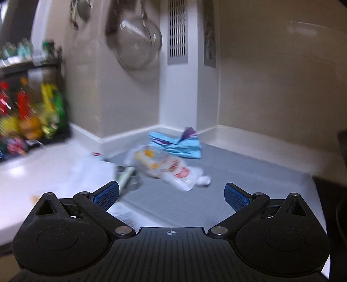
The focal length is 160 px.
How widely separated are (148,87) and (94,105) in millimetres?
172

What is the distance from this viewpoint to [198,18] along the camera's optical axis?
366 millimetres

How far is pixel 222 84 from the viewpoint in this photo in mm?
511

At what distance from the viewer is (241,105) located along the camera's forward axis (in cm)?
49.8

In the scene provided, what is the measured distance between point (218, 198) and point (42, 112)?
68.5 centimetres

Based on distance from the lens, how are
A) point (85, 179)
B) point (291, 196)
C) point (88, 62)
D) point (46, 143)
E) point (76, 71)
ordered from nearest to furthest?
point (291, 196) → point (85, 179) → point (88, 62) → point (76, 71) → point (46, 143)

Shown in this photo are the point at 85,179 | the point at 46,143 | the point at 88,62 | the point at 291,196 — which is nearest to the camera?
the point at 291,196

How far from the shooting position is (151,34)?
1.187 ft

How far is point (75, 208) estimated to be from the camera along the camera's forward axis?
74mm

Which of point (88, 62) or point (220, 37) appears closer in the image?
point (88, 62)

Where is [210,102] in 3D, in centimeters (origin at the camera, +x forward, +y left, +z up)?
(50.2, -12.6, 13.7)

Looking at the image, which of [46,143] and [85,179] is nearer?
[85,179]

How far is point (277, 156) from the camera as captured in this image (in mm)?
455

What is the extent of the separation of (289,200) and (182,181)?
0.851 feet

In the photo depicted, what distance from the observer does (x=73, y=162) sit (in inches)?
17.59

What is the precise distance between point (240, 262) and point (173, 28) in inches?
21.76

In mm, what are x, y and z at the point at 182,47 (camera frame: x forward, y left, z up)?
(424, -30, 292)

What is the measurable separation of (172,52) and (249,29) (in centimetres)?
27.6

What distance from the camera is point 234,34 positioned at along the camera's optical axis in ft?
1.386

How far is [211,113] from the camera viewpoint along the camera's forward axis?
52.0 cm

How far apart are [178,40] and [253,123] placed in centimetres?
36.0

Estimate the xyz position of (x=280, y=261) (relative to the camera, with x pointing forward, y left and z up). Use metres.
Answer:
(0.033, -0.035, -0.037)

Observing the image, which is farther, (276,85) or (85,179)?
(276,85)
